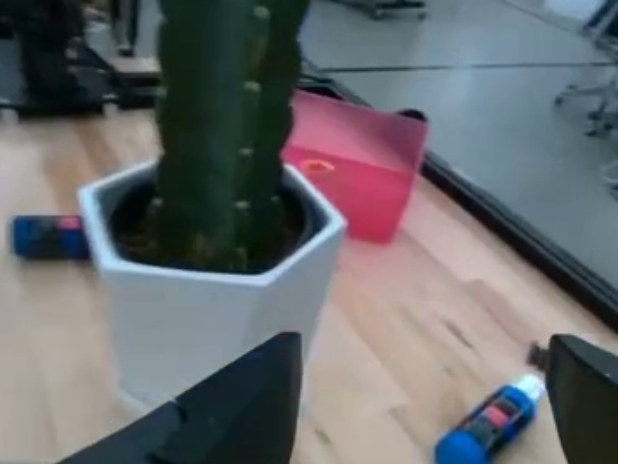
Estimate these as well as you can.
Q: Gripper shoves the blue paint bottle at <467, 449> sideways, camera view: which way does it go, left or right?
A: Right
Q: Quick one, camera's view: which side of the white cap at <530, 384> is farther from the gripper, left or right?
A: Right
